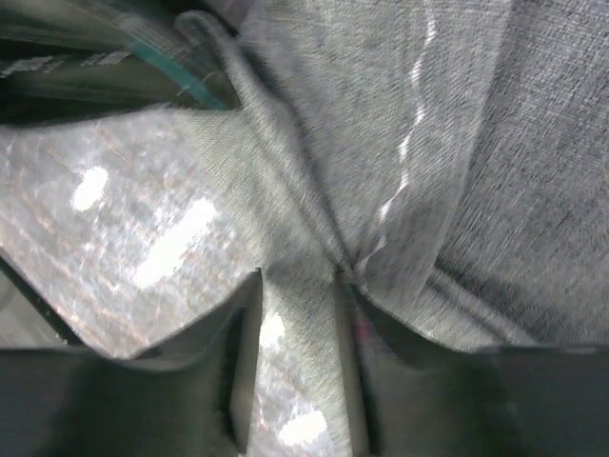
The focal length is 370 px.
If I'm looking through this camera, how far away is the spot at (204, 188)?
18.3 cm
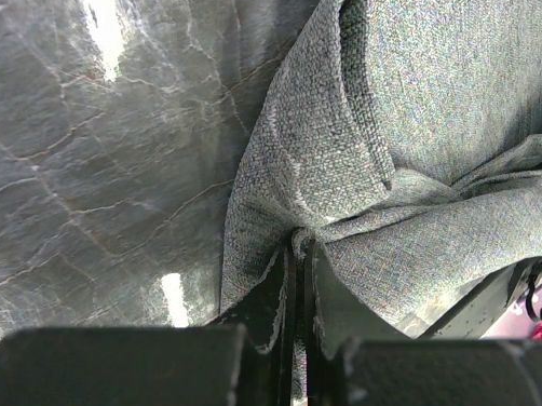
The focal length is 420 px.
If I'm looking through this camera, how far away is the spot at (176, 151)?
10.7 cm
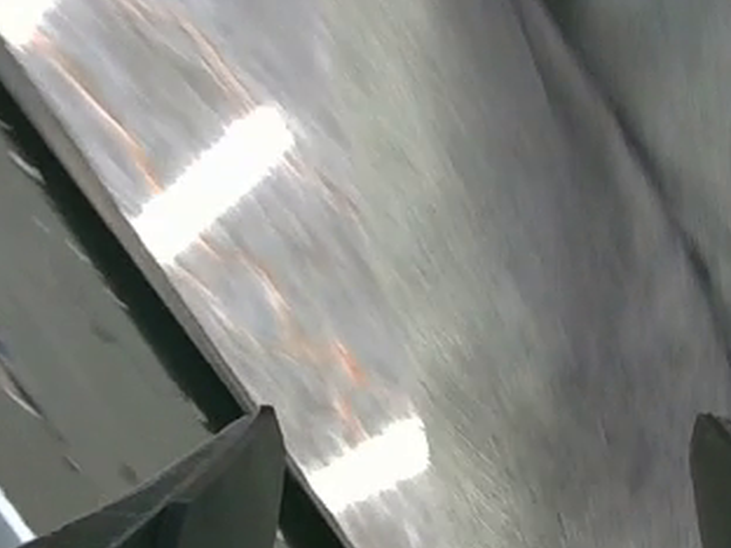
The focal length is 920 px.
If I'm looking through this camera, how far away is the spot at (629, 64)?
18.4 cm
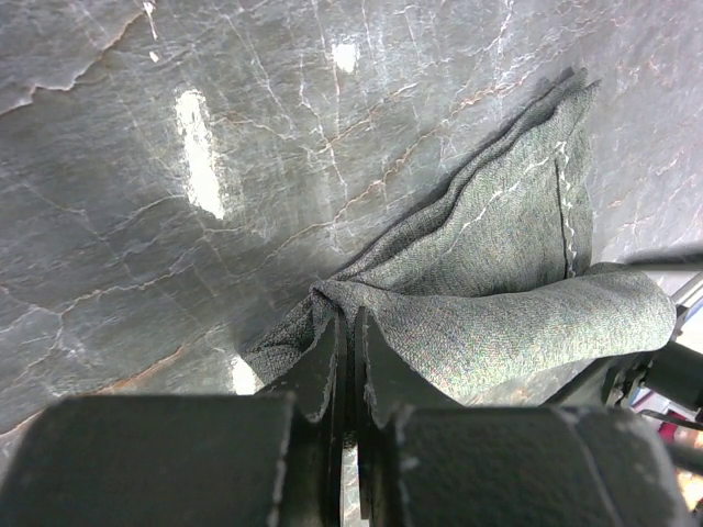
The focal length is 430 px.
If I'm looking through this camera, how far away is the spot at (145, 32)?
9.5 cm
